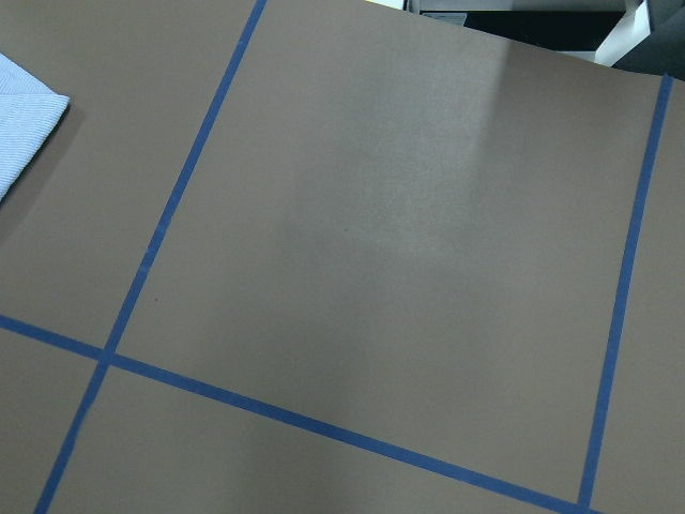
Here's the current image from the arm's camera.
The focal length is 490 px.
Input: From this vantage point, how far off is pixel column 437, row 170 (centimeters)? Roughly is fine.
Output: Approx. 45 cm
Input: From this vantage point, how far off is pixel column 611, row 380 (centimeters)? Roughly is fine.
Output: Approx. 41 cm
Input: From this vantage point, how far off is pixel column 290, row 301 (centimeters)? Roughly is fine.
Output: Approx. 42 cm
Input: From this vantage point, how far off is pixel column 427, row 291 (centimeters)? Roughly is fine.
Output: Approx. 43 cm
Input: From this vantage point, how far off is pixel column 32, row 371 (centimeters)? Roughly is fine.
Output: Approx. 41 cm
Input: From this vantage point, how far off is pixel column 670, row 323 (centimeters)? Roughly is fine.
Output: Approx. 42 cm
